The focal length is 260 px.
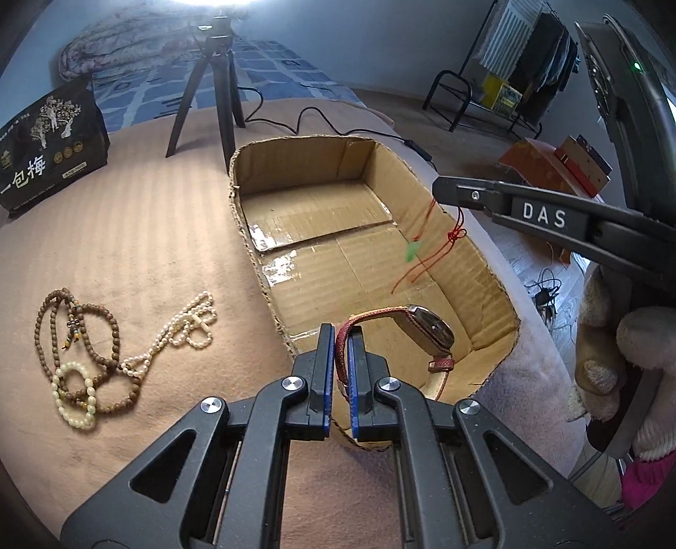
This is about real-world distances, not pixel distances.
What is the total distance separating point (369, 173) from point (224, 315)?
22.5 centimetres

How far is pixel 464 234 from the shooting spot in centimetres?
21.6

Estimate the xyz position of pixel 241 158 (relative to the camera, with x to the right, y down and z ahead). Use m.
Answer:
(-0.091, -0.100, 0.215)

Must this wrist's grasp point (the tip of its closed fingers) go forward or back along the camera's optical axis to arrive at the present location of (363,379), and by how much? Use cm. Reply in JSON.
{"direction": "back", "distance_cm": 4.9}

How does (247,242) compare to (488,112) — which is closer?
(247,242)

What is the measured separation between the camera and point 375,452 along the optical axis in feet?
0.512

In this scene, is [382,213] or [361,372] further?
[382,213]

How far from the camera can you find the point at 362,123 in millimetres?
436

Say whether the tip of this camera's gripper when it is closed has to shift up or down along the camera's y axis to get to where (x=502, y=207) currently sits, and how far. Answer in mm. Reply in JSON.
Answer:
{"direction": "up", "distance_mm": 59}

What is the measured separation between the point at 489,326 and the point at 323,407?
19.1cm

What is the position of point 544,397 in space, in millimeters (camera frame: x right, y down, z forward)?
(244, 156, 207)

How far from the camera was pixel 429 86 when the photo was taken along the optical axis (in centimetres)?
163.8

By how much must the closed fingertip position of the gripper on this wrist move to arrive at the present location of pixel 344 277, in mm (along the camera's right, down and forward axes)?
(5, -25, 100)

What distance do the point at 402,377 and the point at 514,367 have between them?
0.146 m

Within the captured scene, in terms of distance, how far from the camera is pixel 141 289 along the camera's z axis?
0.584 feet

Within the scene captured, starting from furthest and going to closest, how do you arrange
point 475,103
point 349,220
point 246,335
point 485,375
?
point 475,103 > point 349,220 > point 246,335 > point 485,375

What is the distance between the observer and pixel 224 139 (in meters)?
0.258

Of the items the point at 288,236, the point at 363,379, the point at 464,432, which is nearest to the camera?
the point at 464,432

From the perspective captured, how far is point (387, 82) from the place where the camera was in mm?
1523

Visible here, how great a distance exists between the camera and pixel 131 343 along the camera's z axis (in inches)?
6.00

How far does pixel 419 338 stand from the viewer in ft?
0.399

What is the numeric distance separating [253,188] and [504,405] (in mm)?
341

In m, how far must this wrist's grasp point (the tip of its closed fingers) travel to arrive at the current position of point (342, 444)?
0.095

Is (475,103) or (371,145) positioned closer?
(371,145)

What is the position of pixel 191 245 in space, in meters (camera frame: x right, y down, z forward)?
(-0.138, -0.019, 0.215)

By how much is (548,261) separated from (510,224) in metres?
1.269

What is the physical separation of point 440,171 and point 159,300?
3.882 ft
